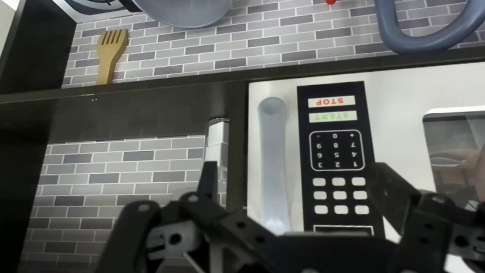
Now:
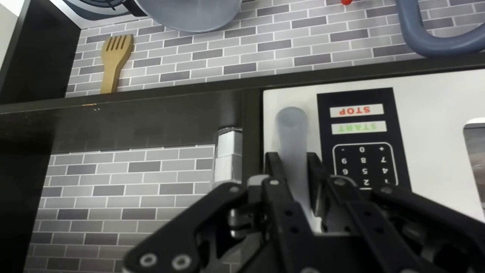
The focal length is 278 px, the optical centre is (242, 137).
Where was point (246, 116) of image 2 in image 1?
[233, 107]
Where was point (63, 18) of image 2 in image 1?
[59, 12]
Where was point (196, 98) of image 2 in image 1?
[187, 89]
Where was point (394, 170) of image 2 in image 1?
[362, 154]
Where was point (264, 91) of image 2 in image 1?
[250, 84]
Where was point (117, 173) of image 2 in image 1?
[112, 162]
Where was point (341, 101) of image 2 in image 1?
[318, 93]
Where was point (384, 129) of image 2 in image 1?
[355, 117]
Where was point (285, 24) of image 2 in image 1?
[274, 21]
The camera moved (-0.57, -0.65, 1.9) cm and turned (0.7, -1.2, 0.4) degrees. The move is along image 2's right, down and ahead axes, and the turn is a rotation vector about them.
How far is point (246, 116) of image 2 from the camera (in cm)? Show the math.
Match in image 1: (233, 107)
Lens distortion: small
Corrected for the turn = (233, 107) rotated by (-0.7, 1.2, -0.4) degrees = (239, 110)
Disparity in x = 239 - 246 = -7 px, too small to triangulate
Depth by eye ≈ 19.7 cm
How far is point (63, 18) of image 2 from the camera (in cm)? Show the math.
Match in image 1: (59, 12)
Lens distortion: small
Corrected for the turn = (59, 12) rotated by (-0.7, 1.2, -0.4) degrees = (67, 19)
Disparity in x = 67 - 63 = 4 px, too small to triangulate
Depth by eye ≈ 41.0 cm
